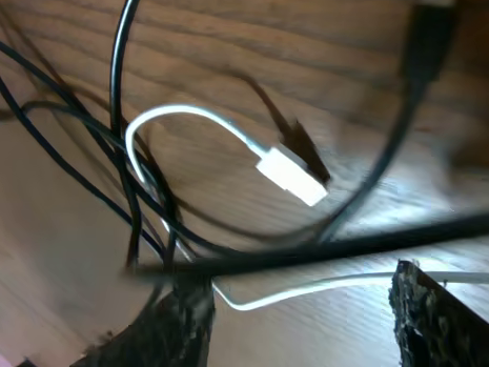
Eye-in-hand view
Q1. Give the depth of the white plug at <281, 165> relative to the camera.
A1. Roughly 13.0 cm.

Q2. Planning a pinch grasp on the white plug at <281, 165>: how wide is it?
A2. Best guess: 1.3 cm.

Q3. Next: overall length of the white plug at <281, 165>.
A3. Probably 2.8 cm.

